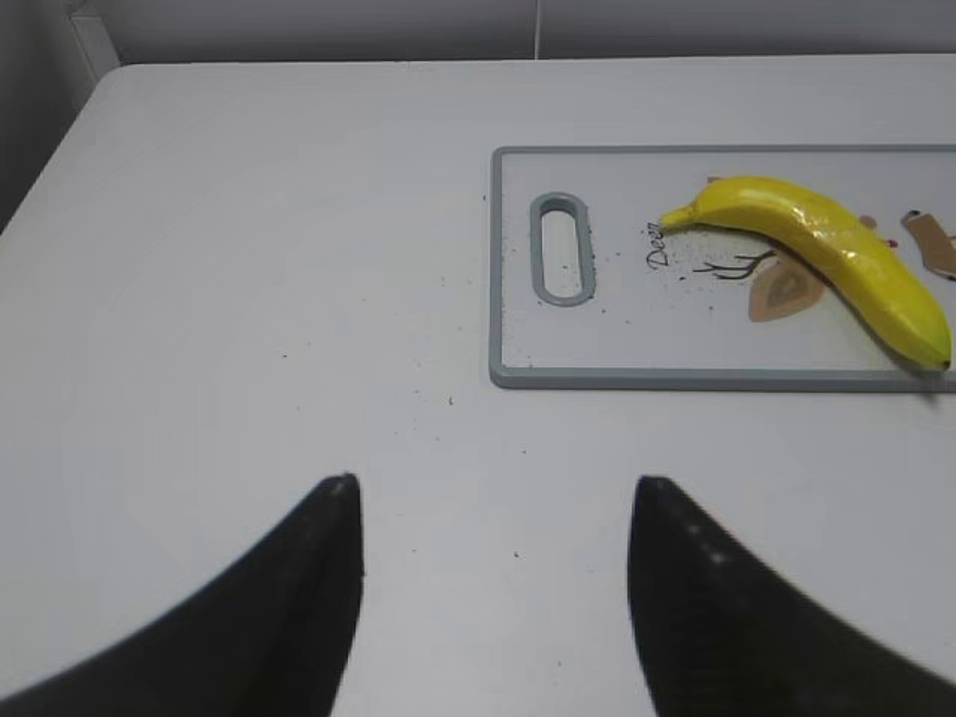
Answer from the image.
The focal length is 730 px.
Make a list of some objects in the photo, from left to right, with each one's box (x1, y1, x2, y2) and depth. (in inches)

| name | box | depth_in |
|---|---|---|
| gray cutting board | [490, 146, 956, 391] | 17.4 |
| yellow banana | [660, 176, 952, 370] | 17.7 |

